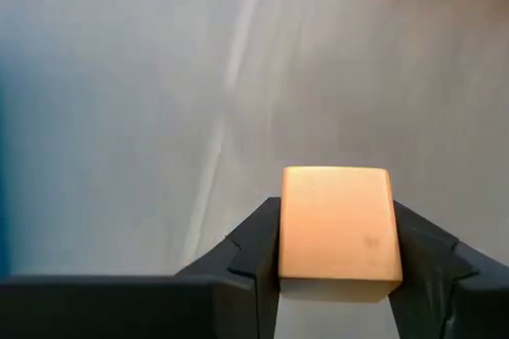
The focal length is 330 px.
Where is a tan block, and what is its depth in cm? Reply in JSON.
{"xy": [337, 222], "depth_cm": 8.2}
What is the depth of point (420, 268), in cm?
7.2
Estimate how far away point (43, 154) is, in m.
0.194
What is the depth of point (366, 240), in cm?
7.9
